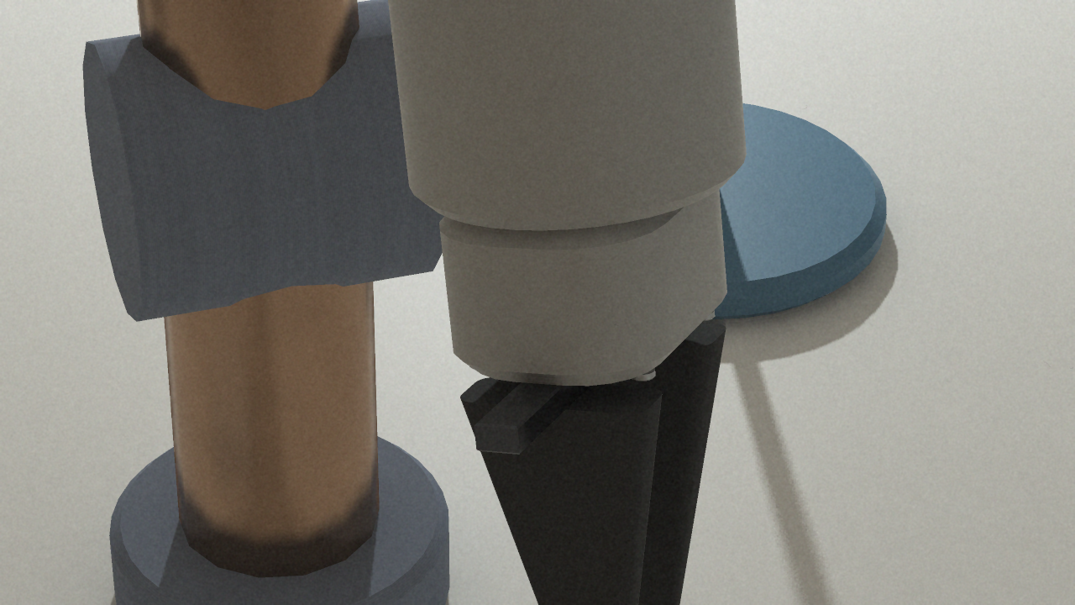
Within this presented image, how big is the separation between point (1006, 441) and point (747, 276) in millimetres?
127

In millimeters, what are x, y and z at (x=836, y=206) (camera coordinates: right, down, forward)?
(123, -40, 1264)

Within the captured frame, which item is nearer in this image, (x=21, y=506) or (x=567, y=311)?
(x=567, y=311)

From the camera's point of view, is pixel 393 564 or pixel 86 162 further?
pixel 86 162

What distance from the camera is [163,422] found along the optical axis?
1.170 meters

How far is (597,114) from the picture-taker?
0.582 metres

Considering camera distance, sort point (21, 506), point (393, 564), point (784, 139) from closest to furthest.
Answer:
1. point (393, 564)
2. point (21, 506)
3. point (784, 139)

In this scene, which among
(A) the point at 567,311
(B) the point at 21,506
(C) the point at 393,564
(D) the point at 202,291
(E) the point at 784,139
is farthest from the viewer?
(E) the point at 784,139

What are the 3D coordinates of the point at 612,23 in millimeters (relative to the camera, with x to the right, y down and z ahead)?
(14, -53, 577)

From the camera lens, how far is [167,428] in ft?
3.827

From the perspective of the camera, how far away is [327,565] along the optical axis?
1.046 m

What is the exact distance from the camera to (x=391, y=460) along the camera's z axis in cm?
109.5

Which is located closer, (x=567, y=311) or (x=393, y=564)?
(x=567, y=311)

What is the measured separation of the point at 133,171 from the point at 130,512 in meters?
0.181

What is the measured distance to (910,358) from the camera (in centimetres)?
120.8

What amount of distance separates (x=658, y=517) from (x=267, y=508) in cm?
38.7

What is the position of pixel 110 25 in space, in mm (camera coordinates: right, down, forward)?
(-198, -128, 1417)

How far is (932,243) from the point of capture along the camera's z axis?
1.275 meters

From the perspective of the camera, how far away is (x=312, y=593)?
1.035m

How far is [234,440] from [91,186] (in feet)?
1.059

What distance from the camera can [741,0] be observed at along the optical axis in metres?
1.441

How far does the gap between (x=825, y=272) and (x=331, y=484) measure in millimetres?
284

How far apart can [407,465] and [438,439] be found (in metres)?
0.071
